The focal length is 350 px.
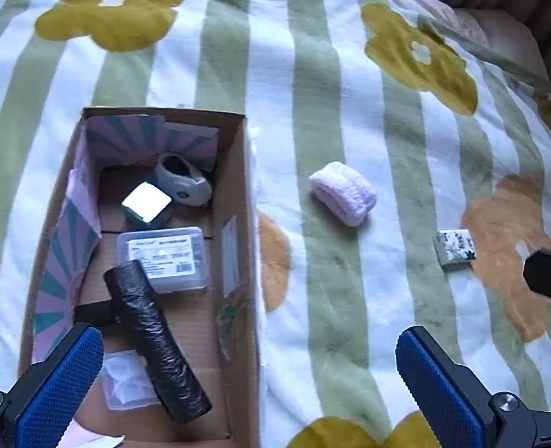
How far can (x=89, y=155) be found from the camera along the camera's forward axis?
0.333 metres

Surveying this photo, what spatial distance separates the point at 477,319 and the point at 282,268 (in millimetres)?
292

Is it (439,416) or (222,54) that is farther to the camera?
(222,54)

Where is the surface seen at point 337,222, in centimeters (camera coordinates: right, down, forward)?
(7.6, -0.2, 42.4)

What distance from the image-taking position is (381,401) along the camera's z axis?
340mm

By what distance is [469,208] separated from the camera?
0.494 metres

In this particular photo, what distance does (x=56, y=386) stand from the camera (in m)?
0.070

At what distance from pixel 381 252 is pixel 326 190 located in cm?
10.5

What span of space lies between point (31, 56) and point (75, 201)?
303 millimetres

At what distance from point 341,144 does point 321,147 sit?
0.104 feet

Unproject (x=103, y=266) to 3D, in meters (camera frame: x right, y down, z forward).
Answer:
(-0.179, 0.044, 0.333)

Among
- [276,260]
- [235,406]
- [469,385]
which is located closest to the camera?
[469,385]

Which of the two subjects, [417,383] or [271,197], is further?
[271,197]

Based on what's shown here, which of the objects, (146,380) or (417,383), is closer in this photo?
(417,383)

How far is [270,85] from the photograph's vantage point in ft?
1.487

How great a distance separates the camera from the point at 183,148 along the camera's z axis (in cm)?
37.3

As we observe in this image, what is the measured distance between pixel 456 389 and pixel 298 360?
0.945 feet

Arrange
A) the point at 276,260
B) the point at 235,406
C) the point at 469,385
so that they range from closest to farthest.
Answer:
the point at 469,385 → the point at 235,406 → the point at 276,260

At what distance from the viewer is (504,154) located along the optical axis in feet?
1.732

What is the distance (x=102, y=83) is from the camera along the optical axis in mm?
386

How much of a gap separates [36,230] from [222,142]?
8.90 inches

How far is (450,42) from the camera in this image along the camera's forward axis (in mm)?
666

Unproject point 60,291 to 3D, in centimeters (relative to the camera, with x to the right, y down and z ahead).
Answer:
(-18.5, 5.8, 25.7)
